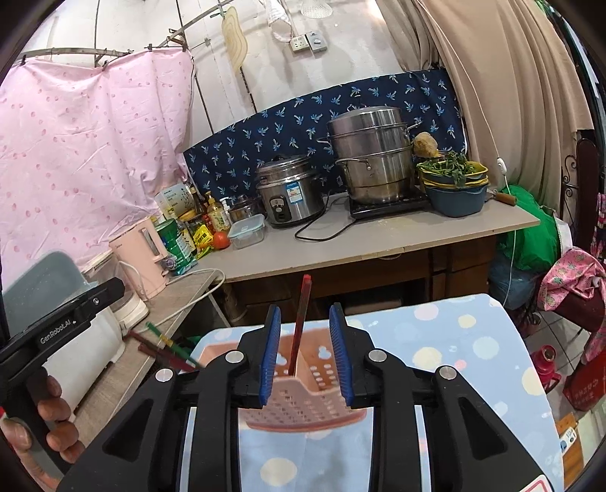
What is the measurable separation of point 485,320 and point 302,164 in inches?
31.48

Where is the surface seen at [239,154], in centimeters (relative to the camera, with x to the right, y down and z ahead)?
(-33.9, -51.4, 110.8)

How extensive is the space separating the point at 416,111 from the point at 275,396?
1.164 metres

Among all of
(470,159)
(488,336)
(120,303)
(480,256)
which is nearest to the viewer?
(488,336)

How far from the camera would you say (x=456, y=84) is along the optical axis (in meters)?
0.646

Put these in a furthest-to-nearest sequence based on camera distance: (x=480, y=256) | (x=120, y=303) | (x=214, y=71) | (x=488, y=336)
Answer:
1. (x=214, y=71)
2. (x=480, y=256)
3. (x=120, y=303)
4. (x=488, y=336)

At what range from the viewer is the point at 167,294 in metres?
0.664

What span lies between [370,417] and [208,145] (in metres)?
1.319

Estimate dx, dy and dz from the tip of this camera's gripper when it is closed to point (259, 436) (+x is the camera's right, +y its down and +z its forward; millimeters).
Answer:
(-70, 239, 142)

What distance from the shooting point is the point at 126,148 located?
770 millimetres

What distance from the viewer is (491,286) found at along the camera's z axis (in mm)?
793

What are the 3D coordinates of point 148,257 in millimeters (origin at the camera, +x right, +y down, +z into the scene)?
(-532, 12, 672)

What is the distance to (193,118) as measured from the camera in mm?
1113

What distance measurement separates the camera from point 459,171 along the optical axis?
51.9 centimetres

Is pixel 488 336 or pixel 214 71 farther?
pixel 214 71

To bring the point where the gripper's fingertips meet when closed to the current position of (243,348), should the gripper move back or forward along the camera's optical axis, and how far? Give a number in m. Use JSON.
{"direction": "back", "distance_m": 0.045}

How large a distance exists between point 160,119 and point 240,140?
1.496ft

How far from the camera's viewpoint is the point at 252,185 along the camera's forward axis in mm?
1216

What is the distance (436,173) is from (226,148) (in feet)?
3.283

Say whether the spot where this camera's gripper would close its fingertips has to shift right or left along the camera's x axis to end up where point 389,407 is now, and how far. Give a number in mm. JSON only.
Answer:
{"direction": "right", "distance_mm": 22}

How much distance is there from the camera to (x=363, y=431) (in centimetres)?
24.1

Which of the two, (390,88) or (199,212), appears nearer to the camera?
(390,88)

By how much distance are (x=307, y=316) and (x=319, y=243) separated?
0.337 m

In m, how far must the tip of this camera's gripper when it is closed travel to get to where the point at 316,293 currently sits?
0.697

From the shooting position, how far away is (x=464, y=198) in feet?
1.858

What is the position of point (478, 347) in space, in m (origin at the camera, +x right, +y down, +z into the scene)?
(0.279, 0.151, 0.279)

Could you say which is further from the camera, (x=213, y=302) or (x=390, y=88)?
(x=390, y=88)
